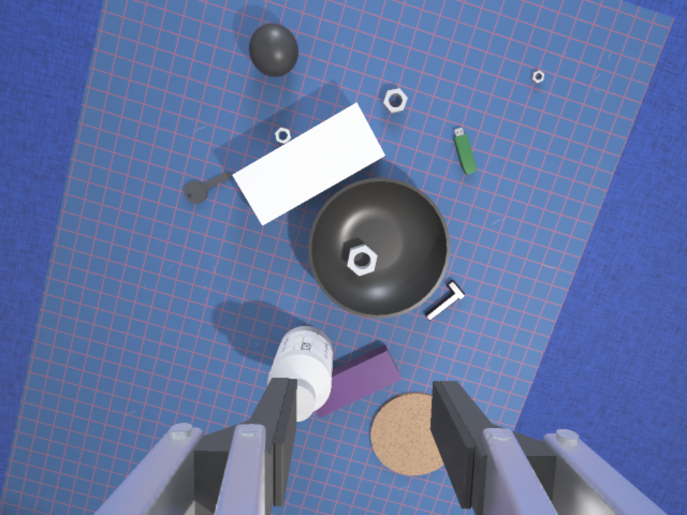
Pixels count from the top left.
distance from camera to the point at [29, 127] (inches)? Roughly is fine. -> 45
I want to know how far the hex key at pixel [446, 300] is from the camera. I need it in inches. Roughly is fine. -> 18
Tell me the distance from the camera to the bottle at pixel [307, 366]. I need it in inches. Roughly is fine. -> 15
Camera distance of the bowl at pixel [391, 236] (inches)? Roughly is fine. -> 18
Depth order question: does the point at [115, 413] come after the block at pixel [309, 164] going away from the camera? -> yep
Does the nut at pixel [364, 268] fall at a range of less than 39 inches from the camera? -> yep
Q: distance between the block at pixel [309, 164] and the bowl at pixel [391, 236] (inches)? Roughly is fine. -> 4
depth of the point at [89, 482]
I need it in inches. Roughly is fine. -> 19
